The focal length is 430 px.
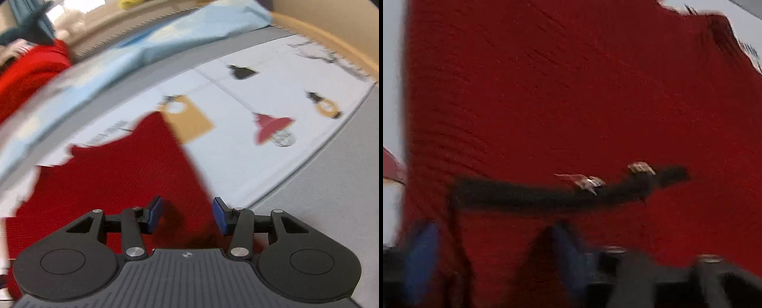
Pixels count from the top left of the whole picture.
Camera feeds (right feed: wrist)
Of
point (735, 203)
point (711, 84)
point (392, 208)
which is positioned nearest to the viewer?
point (392, 208)

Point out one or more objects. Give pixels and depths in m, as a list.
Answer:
- small red knitted garment (568, 85): 0.231 m

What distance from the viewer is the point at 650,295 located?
0.09 metres

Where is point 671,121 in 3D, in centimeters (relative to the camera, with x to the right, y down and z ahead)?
(6.5, -2.0, 27.7)

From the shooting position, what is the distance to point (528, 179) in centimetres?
19.2

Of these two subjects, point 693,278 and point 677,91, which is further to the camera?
point 677,91

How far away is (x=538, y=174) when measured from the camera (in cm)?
19.7

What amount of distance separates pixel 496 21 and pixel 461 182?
9.1 centimetres

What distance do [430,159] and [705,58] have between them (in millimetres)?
275

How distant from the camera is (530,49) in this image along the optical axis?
22.0cm

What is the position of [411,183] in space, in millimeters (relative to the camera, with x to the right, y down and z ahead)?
(-69, 13, 179)

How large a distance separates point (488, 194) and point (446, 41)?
3.09 inches

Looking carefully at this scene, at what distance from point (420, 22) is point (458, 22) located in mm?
20

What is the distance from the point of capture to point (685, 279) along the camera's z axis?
0.10 meters

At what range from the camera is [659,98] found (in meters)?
0.28

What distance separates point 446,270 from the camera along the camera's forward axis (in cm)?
15.8

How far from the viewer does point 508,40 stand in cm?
21.2

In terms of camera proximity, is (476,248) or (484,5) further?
(484,5)
